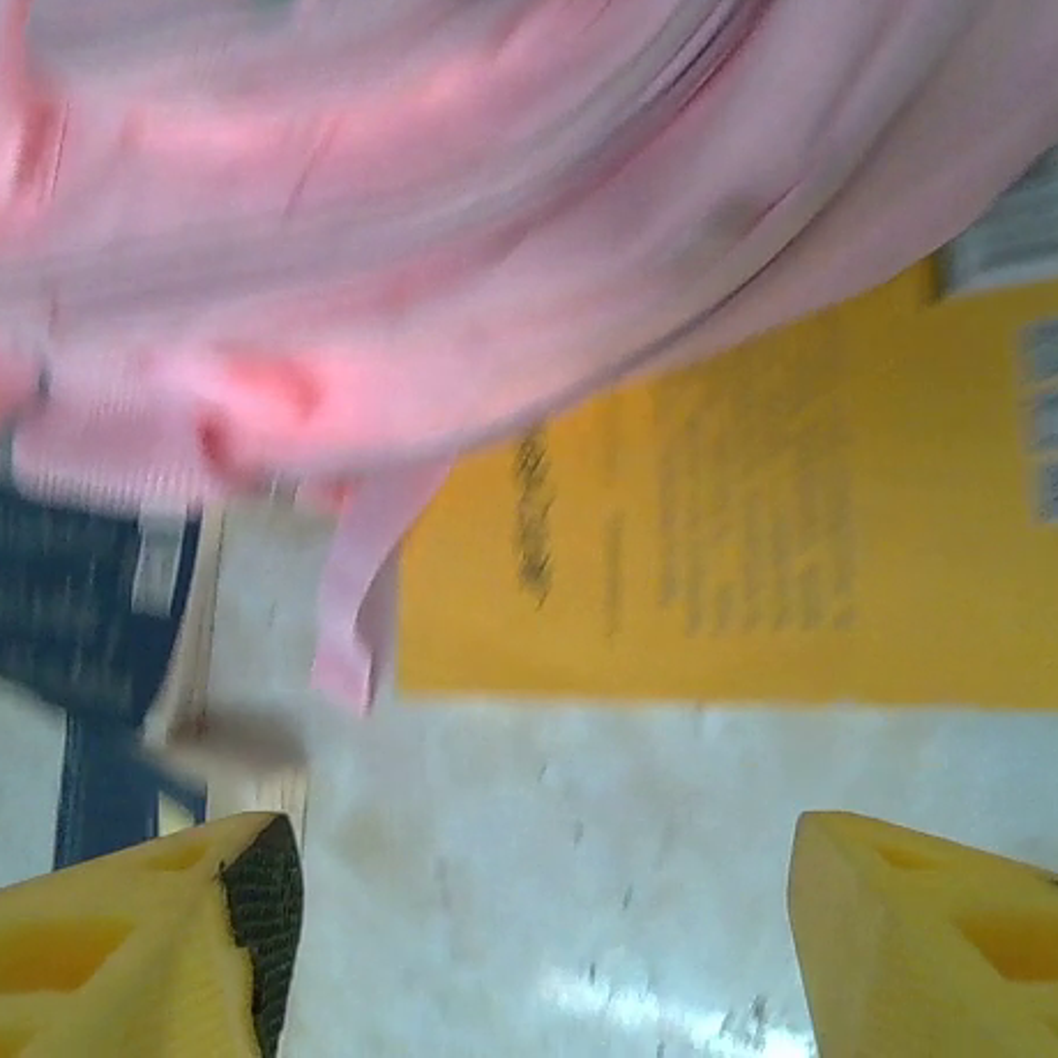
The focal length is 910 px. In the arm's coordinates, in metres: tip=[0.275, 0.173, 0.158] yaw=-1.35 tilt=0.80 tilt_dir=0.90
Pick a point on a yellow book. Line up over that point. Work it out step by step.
Yellow book: at (837, 552)
Where the gripper would land: (875, 734)
Gap right in the picture: about -0.003 m
Gap up in the picture: about 0.043 m
Picture right, in the arm's axes = (cos(yaw), sin(yaw)) = (cos(-1.35), sin(-1.35)) = (0.219, -0.976)
Picture up, in the arm's axes = (-sin(yaw), cos(yaw)) = (0.976, 0.219)
Move = gap right * picture right + gap up * picture up = -0.003 * (0.219, -0.976) + 0.043 * (0.976, 0.219) = (0.041, 0.012) m
Goal = tip + move = (0.275, 0.173) + (0.041, 0.012) = (0.316, 0.185) m
Distance to move = sqrt(0.041^2 + 0.012^2) = 0.043 m
Lined up to begin with (within 0.02 m)? 0.043 >= 0.02, so no
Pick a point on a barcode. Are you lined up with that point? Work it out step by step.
Barcode: at (1033, 224)
Where the gripper would land: (875, 734)
Gap right in the picture: about 0.043 m
Gap up in the picture: about 0.112 m
Picture right, in the arm's axes = (cos(yaw), sin(yaw)) = (cos(-1.35), sin(-1.35)) = (0.219, -0.976)
Picture up, in the arm's axes = (-sin(yaw), cos(yaw)) = (0.976, 0.219)
Move = gap right * picture right + gap up * picture up = 0.043 * (0.219, -0.976) + 0.112 * (0.976, 0.219) = (0.119, -0.017) m
Goal = tip + move = (0.275, 0.173) + (0.119, -0.017) = (0.394, 0.156) m
Distance to move = sqrt(0.119^2 + (-0.017)^2) = 0.120 m
Lined up (within 0.02 m)? 0.120 >= 0.02, so no
